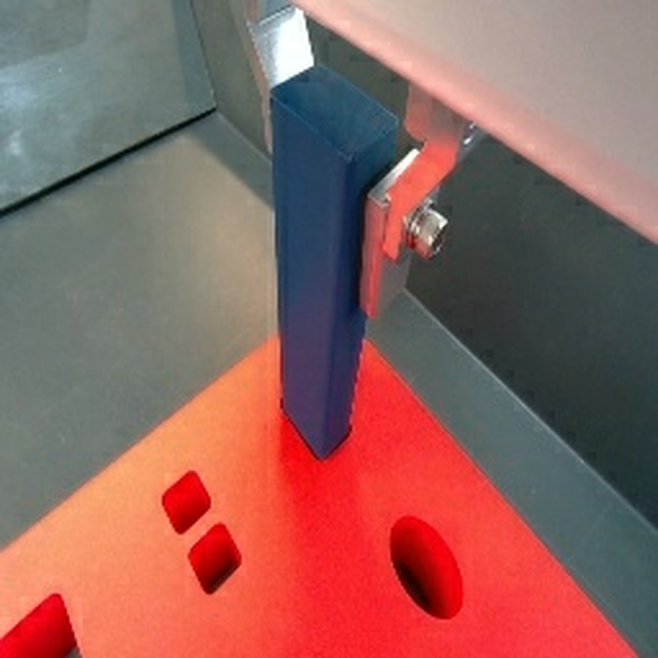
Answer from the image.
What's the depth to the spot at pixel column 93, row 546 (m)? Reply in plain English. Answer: The spot at pixel column 93, row 546 sits 0.174 m from the camera.
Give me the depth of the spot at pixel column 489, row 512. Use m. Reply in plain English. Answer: From the viewpoint of this photo, the spot at pixel column 489, row 512 is 0.193 m away.
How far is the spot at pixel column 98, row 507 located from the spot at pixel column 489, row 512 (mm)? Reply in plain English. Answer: A string stretched from the spot at pixel column 98, row 507 to the spot at pixel column 489, row 512 would measure 184 mm.
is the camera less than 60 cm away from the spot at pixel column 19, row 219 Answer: Yes.
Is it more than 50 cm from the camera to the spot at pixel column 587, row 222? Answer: No.
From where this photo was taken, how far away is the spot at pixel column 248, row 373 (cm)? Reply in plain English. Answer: The spot at pixel column 248, row 373 appears at a camera distance of 22.2 cm.
